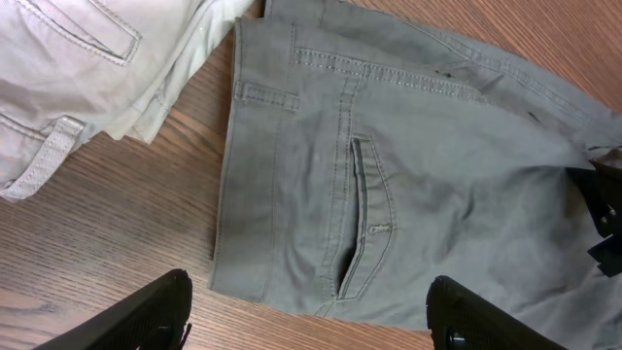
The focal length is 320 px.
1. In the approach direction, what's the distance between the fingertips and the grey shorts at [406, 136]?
Approximately 18.6 cm.
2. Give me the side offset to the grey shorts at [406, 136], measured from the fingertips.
8.1 cm to the right, roughly.
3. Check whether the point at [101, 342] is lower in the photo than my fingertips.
Yes.
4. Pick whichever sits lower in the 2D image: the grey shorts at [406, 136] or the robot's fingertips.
The robot's fingertips are lower in the 2D image.
